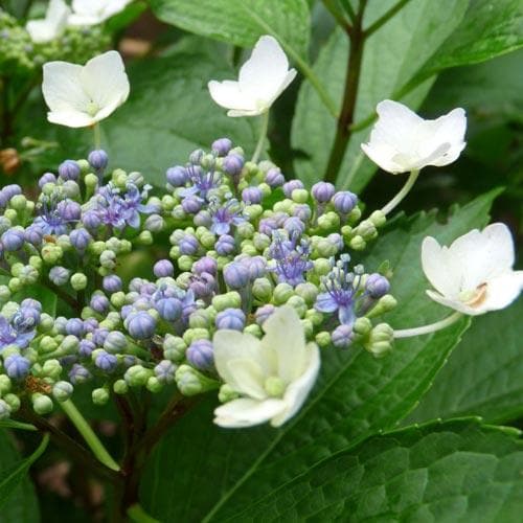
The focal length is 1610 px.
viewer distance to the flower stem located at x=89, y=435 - 0.396 meters
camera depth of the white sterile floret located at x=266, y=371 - 0.333 meters
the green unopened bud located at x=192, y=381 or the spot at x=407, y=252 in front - the green unopened bud located at x=192, y=381
